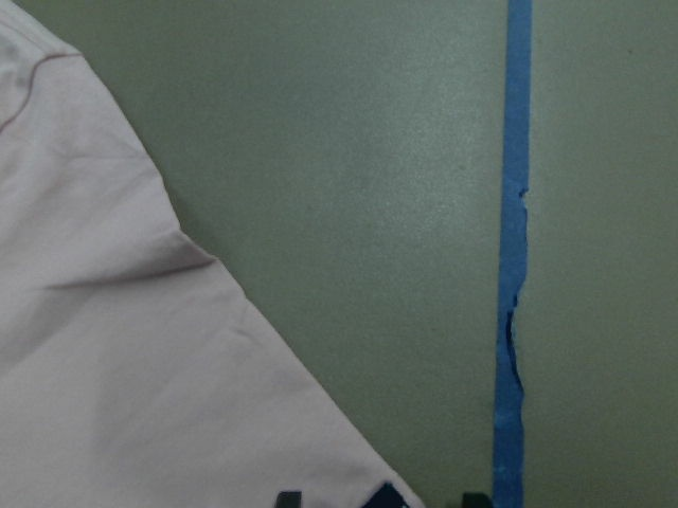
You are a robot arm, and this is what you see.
1. Tell me which of pixel (275, 33) and pixel (207, 400) is more distant from the lens.
Pixel (275, 33)
2. Distance from pixel (178, 256) to pixel (207, 400)?
5.0 cm
3. What is the direct line distance between pixel (165, 254) and pixel (275, 33)?
9.8 cm
4. how far away is pixel (400, 57) from pixel (112, 165)
11.7 cm
5. depth of pixel (178, 256)
17.1 cm
6. How far back from the lens is pixel (112, 165)?
17.8 cm
7. is the camera less than 32 cm away from pixel (400, 57)
(Y/N)
Y
8. Depth reading at pixel (165, 254)?
17.1 cm
